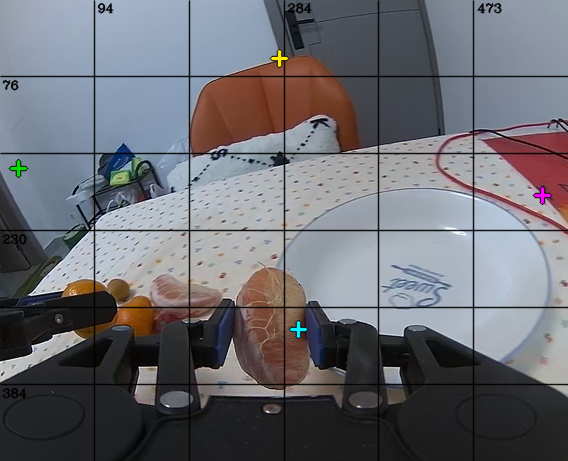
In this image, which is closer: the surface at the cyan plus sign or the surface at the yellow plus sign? The surface at the cyan plus sign is closer to the camera.
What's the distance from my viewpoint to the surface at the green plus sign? Roughly 204.1 cm from the viewpoint.
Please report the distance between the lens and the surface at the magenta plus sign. 27.9 cm, roughly.
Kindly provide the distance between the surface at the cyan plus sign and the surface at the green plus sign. ~305.4 cm
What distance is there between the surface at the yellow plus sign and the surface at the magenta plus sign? They're about 167.9 cm apart.
